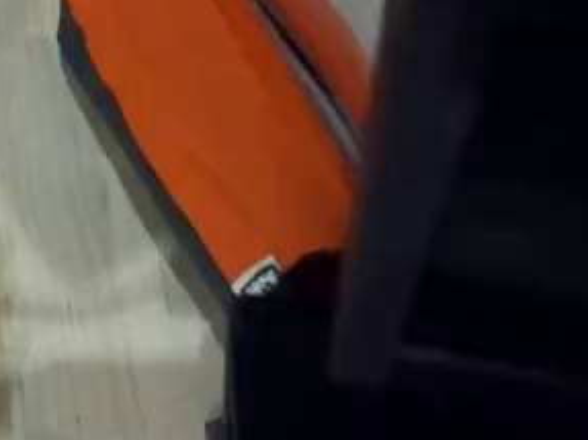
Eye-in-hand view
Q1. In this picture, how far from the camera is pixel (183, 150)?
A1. ~0.216 meters

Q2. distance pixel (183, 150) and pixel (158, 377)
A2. ~0.090 meters

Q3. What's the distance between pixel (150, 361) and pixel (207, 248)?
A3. ~0.066 meters

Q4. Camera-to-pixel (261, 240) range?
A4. ~0.210 meters

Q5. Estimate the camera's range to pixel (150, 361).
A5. ~0.263 meters

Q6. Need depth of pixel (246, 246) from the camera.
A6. ~0.213 meters

